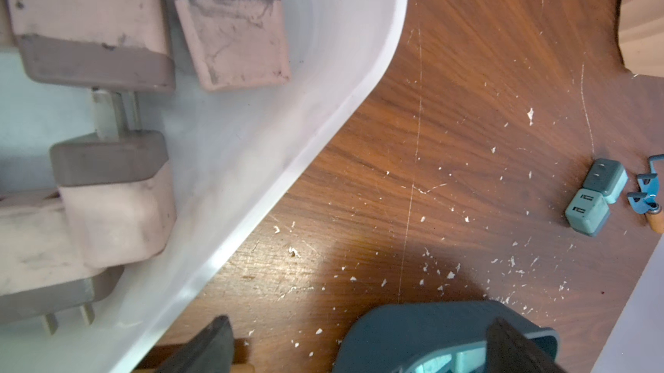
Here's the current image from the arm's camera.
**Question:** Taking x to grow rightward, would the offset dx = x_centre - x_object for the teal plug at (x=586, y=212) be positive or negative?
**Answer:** negative

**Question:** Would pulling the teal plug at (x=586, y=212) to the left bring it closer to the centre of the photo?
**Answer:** yes

